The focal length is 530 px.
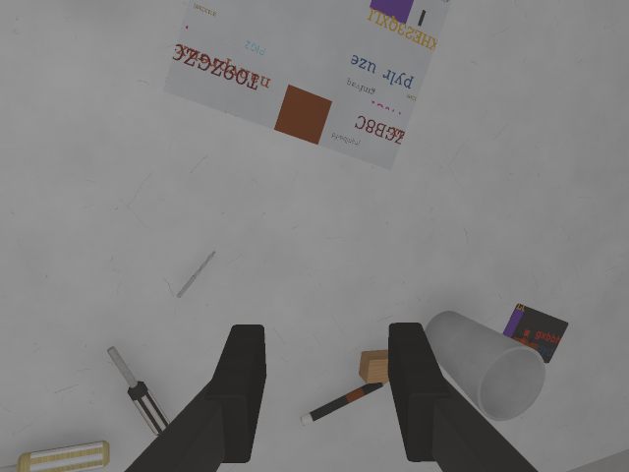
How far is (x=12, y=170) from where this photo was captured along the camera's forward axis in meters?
0.384

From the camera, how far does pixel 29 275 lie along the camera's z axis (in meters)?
0.407

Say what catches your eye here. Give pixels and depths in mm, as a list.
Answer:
- cup (475,357): 469 mm
- block (373,366): 516 mm
- pencil (340,402): 527 mm
- card (536,330): 605 mm
- screwdriver (142,396): 447 mm

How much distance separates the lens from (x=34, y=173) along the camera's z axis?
390mm

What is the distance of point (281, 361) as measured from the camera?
0.502m

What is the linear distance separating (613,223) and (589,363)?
0.176m

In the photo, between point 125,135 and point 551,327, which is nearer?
point 125,135

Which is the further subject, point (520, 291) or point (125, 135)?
point (520, 291)

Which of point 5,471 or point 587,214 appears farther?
point 587,214

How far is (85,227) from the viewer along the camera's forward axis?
41.2cm

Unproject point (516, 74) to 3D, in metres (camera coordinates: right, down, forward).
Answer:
(0.193, -0.154, 0.509)

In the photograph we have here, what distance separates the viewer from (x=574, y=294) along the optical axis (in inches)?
24.11

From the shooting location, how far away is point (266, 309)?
48.3 centimetres

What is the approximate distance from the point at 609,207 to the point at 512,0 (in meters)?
0.261

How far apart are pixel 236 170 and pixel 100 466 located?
27.2 centimetres

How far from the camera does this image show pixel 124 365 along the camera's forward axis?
44.0 cm

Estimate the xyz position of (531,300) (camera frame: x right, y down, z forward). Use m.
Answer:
(0.241, 0.072, 0.592)

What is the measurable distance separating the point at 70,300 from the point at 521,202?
0.436 m
